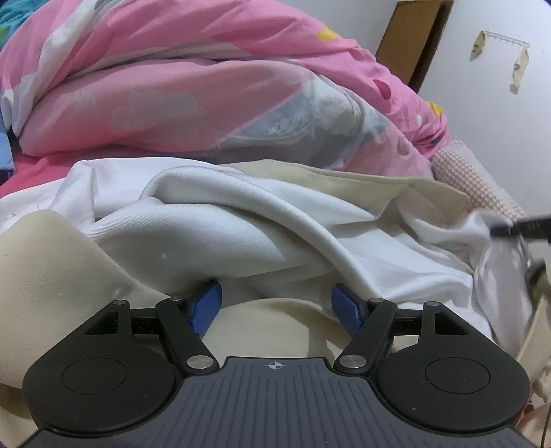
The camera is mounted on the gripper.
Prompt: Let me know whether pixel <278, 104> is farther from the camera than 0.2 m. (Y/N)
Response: Y

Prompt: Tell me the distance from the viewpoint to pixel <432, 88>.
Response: approximately 1.524 m

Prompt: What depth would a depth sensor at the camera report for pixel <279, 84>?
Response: approximately 0.289 m

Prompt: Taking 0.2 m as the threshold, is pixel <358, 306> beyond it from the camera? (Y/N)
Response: N

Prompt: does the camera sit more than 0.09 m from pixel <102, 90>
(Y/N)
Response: Y

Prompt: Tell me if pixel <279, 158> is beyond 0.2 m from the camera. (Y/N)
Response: Y

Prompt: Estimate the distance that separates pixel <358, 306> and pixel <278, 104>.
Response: approximately 0.278 m

